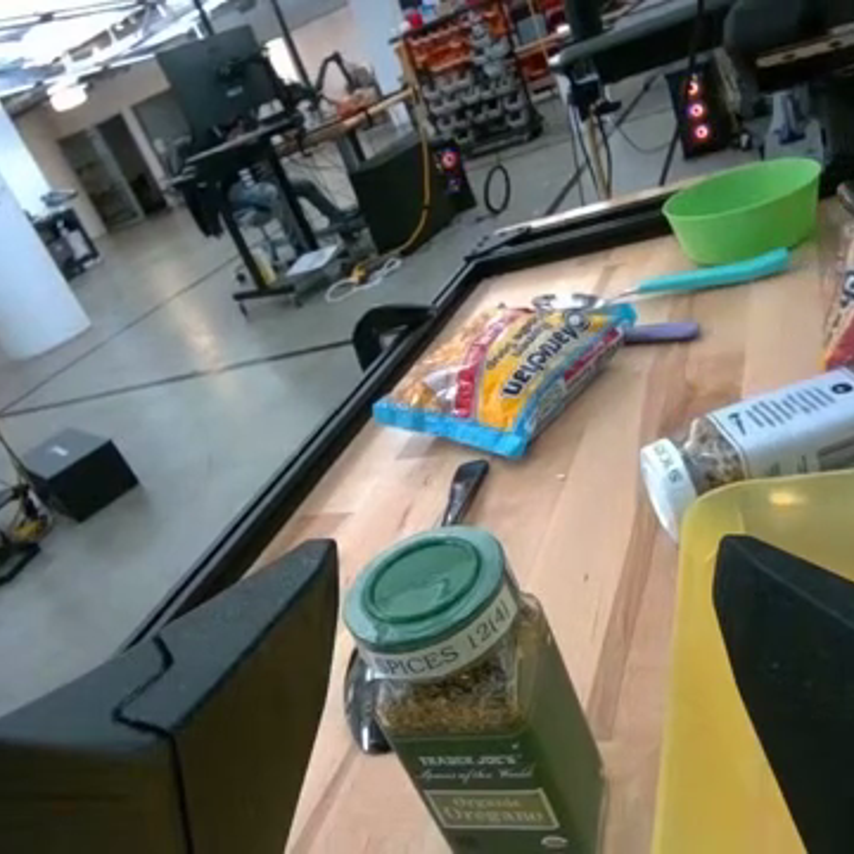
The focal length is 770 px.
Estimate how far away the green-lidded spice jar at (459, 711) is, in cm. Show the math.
True size ≈ 5.2 cm
Opposite edges: (391, 739), (565, 669)
Size in the image = √((565 - 391)² + (739 - 669)²) = 188 px
Depth = focal length · true size / size in the image = 770 · 5.2 / 188 = 21.3 cm
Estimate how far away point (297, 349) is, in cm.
391.9
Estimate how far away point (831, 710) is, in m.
0.08
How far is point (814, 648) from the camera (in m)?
0.08
